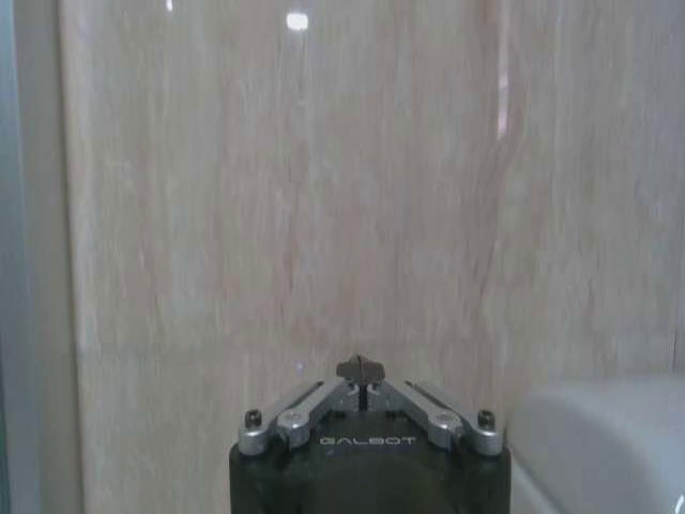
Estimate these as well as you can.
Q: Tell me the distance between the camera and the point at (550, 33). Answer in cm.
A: 31.4
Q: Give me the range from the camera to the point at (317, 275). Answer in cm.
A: 30.3
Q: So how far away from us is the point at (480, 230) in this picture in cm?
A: 31.8
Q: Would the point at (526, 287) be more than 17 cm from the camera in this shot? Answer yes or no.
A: Yes
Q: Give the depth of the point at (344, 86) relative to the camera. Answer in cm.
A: 29.7
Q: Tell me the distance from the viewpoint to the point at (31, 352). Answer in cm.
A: 27.0
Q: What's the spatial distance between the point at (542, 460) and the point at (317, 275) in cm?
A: 20.4
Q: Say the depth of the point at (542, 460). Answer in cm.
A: 25.3
